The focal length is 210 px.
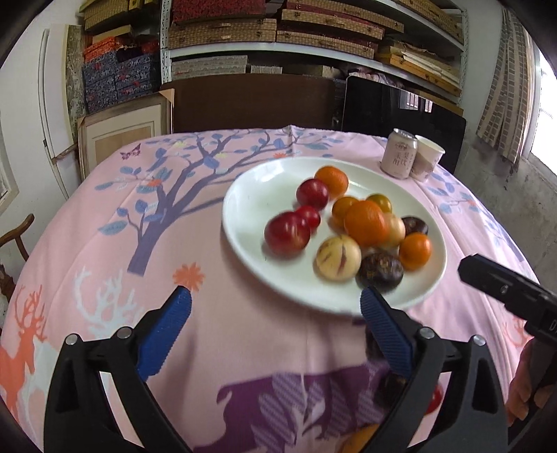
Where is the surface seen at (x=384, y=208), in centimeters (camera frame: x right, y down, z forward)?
(12.7, -2.4, 22.6)

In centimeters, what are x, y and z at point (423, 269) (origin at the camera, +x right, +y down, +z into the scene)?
(15.3, 4.1, 18.0)

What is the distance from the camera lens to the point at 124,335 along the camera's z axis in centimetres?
6.2

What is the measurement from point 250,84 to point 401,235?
1.016 m

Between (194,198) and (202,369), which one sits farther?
(194,198)

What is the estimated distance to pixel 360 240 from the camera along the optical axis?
0.180 metres

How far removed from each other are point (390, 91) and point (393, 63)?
198mm

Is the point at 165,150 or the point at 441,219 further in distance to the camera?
the point at 165,150

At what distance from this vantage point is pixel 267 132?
46.5 cm

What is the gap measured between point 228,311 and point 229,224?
75 millimetres

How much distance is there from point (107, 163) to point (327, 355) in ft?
1.751

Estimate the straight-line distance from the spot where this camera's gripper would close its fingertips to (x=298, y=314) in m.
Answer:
0.052

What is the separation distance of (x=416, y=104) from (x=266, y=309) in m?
1.307

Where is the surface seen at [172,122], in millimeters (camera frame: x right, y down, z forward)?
(-516, -536, 891)

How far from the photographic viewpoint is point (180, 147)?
1.287 feet

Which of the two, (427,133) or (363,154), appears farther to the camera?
(427,133)

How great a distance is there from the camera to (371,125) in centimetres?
94.7

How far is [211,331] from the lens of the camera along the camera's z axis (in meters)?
0.148

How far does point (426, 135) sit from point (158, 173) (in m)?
1.381

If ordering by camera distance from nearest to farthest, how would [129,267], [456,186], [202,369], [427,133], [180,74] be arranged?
[202,369]
[129,267]
[456,186]
[180,74]
[427,133]

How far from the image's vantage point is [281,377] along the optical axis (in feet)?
0.412

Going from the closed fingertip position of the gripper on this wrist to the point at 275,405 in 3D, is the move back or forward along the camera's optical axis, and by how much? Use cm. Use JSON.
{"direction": "back", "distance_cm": 2.1}

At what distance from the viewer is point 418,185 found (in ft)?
1.170

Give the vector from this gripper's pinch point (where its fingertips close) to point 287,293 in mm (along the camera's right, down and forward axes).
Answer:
(8, 8, 9)

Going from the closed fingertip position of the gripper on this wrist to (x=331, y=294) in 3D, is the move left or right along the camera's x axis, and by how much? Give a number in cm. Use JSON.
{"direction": "right", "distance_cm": 4.8}

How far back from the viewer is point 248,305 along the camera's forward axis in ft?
0.551

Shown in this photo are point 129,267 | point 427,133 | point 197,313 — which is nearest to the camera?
point 197,313
